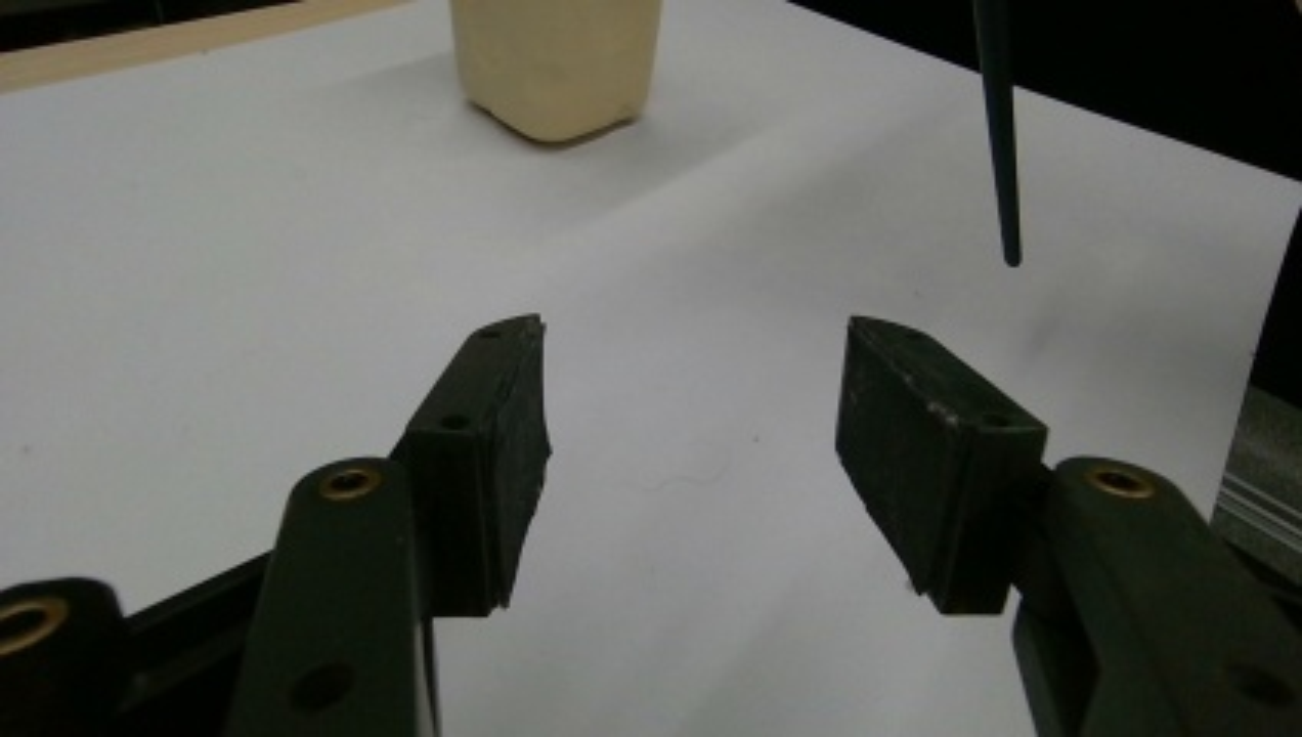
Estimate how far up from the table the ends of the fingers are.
~8.8 cm
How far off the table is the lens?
~16.8 cm
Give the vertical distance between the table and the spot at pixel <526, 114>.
~1.8 cm
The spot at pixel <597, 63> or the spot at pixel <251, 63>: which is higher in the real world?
the spot at pixel <597, 63>
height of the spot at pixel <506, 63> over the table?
~3.7 cm
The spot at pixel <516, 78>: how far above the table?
~3.3 cm
